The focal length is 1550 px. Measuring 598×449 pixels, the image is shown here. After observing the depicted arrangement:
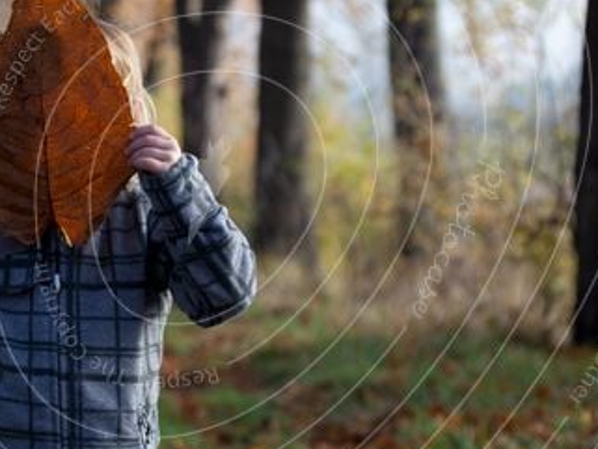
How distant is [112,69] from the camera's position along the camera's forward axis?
3536 millimetres

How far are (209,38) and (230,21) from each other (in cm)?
215

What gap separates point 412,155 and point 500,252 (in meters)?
1.72

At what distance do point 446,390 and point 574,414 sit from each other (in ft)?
4.16

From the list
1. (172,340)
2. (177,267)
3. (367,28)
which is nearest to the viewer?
(177,267)

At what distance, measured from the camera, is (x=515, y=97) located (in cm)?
1059

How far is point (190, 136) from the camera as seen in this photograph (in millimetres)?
15848

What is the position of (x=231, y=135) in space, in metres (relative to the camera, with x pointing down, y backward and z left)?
(-1.09, -18.90, 0.82)

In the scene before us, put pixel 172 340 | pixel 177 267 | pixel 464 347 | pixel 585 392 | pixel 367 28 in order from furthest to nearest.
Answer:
pixel 367 28 > pixel 172 340 > pixel 464 347 > pixel 585 392 > pixel 177 267

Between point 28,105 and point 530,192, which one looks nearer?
point 28,105

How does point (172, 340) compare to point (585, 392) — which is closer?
point (585, 392)

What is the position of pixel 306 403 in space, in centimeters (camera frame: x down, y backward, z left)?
(102, -880, -4)

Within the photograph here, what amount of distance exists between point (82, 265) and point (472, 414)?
4635 millimetres

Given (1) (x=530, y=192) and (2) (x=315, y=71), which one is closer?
(1) (x=530, y=192)

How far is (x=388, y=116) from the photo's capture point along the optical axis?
12.7 meters

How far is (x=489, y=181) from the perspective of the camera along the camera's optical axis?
34.9ft

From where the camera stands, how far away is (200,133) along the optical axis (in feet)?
50.5

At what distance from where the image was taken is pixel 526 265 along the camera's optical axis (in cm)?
1013

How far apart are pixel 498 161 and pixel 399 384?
7.64 feet

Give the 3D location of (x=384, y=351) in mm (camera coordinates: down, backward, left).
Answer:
(756, -9273, -509)

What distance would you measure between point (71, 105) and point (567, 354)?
5.64 metres

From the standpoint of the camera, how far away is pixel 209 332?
450 inches

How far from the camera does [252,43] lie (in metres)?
22.5
